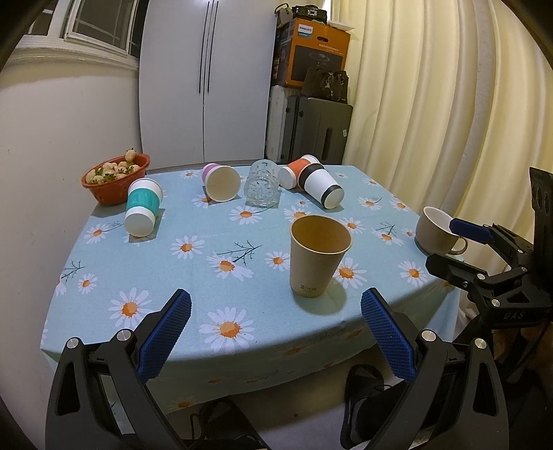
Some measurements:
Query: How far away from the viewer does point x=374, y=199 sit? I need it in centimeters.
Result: 51.9 cm.
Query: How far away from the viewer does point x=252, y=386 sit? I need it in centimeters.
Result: 30.6 cm.
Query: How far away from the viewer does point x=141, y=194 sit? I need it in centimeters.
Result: 31.1 cm.
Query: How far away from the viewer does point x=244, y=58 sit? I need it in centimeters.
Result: 117.1 cm.
